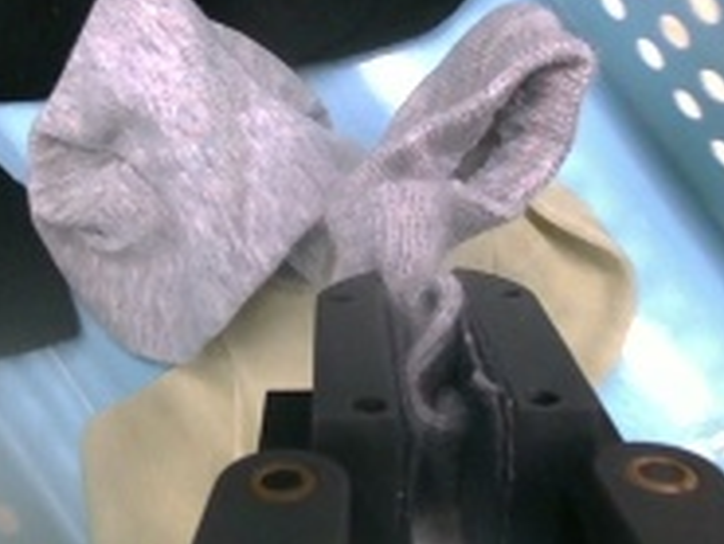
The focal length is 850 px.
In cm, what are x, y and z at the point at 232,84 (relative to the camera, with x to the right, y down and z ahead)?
(-2.9, -4.2, 19.3)

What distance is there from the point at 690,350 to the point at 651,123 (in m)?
0.060

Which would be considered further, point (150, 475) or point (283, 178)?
point (150, 475)

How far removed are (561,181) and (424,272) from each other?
12.7 cm

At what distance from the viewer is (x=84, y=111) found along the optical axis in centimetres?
20.1

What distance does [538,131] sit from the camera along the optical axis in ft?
0.382

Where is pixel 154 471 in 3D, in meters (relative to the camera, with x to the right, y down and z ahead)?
(-0.053, 0.051, 0.216)

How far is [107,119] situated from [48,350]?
69 millimetres

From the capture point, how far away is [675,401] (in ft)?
0.728

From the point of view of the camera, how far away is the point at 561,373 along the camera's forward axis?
8.4 centimetres

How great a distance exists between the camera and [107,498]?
0.210 meters

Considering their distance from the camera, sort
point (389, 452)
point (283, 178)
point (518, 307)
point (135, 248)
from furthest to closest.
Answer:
point (135, 248) → point (283, 178) → point (518, 307) → point (389, 452)

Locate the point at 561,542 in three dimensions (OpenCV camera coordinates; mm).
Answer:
(19, 25, 79)

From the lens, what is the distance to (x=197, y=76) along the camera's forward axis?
18.7cm

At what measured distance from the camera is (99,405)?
0.742ft

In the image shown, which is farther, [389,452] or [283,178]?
[283,178]

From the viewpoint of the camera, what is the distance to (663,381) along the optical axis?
0.222 meters

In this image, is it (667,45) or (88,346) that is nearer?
(667,45)

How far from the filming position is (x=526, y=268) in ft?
0.712

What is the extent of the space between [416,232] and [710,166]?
131 millimetres

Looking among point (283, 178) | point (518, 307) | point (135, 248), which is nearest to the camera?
point (518, 307)

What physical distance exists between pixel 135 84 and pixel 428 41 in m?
0.080

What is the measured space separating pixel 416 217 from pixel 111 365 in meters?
0.143
